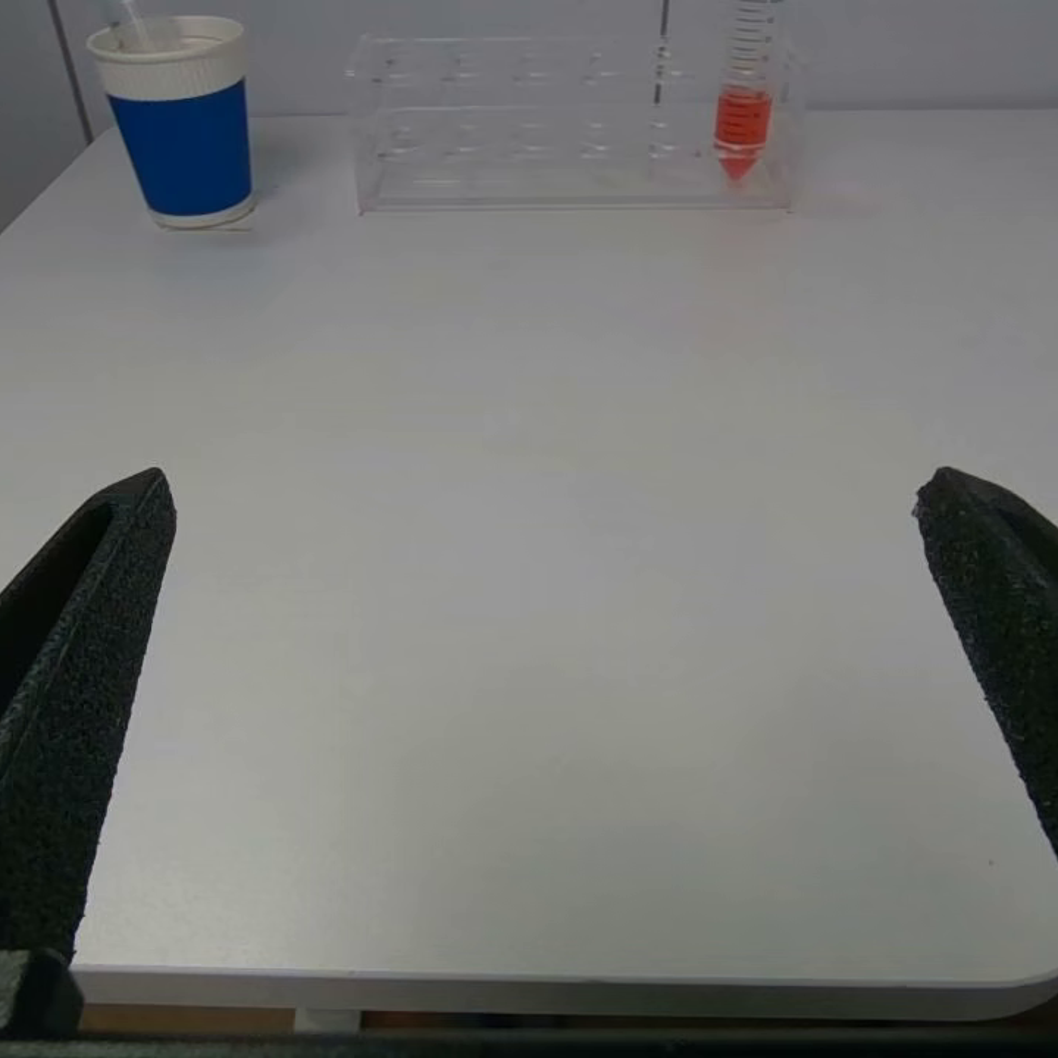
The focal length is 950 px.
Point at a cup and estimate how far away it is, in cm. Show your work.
Position in the image: (180, 122)
Endpoints: (118, 125), (245, 118)
Size in the image = √((245 - 118)² + (125 - 118)²) = 127 px
True size ≈ 6.5 cm
Distance from the camera = focal length · true size / size in the image = 950 · 6.5 / 127 = 48.6 cm
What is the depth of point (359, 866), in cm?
23.0
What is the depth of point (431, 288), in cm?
45.4
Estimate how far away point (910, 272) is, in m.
0.45
